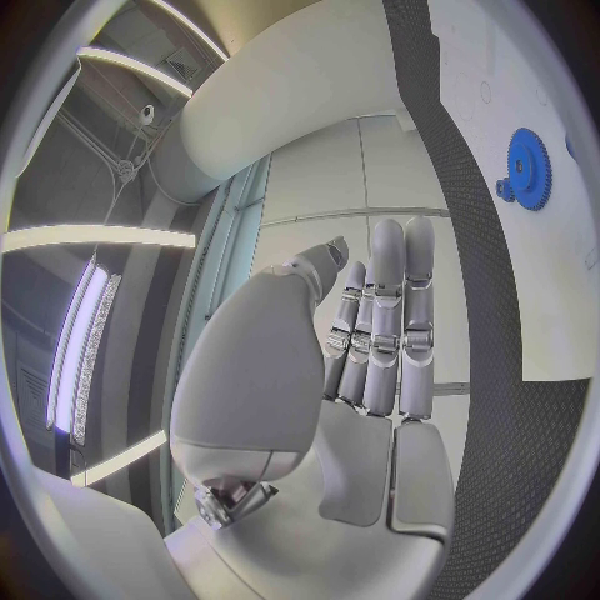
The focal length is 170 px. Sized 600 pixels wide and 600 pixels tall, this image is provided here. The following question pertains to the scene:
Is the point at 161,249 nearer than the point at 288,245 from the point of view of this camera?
No

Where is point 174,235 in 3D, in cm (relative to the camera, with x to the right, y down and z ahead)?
(-108.8, -44.4, 115.6)

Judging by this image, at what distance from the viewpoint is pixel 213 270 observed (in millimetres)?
1937

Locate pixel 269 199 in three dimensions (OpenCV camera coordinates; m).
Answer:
(-0.295, -0.716, 1.375)

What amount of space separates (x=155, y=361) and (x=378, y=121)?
9.977 feet

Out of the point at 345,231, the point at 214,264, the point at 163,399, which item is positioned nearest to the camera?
the point at 345,231

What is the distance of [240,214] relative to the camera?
6.888ft

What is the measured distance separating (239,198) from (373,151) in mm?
1823

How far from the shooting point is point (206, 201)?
1813 mm

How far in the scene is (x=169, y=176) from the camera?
4.273 feet

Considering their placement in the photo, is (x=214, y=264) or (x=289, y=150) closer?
(x=289, y=150)

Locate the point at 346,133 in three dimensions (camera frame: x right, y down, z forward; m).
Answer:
(0.383, -1.172, 1.177)

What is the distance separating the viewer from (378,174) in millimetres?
1004

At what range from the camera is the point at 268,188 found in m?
1.403

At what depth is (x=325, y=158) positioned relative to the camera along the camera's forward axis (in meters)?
1.212

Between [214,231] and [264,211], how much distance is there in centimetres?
93.1

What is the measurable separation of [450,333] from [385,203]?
740 millimetres

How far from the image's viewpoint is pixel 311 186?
1.212m

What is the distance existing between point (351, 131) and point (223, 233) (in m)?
1.756

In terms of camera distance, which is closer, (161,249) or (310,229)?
(310,229)

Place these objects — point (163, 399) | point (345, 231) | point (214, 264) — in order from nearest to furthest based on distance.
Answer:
point (345, 231) → point (163, 399) → point (214, 264)

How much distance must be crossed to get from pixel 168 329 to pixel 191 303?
14.90 inches

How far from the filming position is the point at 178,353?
61.79 inches
